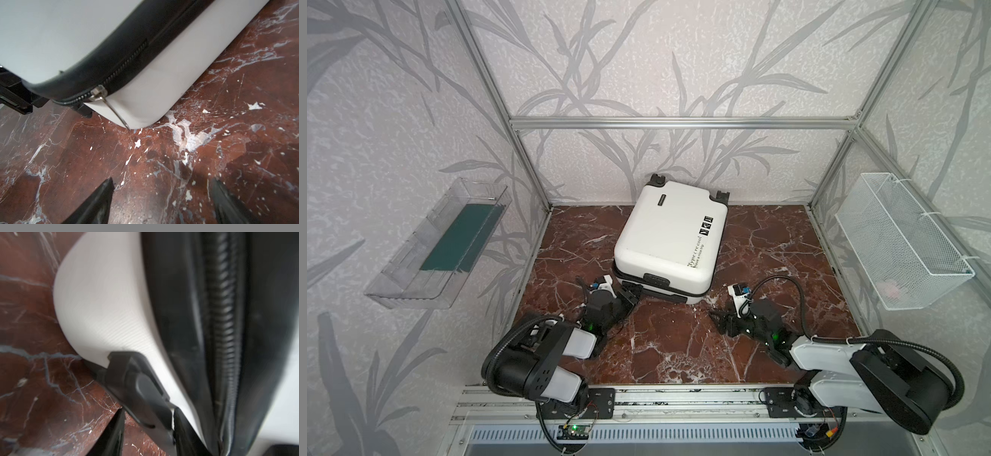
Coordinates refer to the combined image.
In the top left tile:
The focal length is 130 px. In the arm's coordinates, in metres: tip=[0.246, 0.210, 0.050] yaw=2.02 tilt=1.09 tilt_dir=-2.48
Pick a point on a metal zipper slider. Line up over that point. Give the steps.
Metal zipper slider: pixel (98, 93)
Where the gripper would land: (175, 189)
Error right in the picture ≈ -0.023 m
Error up in the picture ≈ 0.049 m
Picture right, in the arm's axes = (cos(yaw), sin(yaw)) = (cos(2.02), sin(2.02)) = (-0.434, 0.901)
Picture up, in the arm's axes = (-sin(yaw), cos(yaw)) = (-0.901, -0.434)
Move = error right × picture right + error up × picture up = -0.023 × (-0.434, 0.901) + 0.049 × (-0.901, -0.434) = (-0.034, -0.042) m
New position = tip + move = (0.246, 0.210) + (-0.034, -0.042) = (0.212, 0.168) m
Distance to move = √((-0.034)² + (-0.042)²) = 0.054 m
Lined up already (within 0.02 m)? 0.054 ≥ 0.02, so no
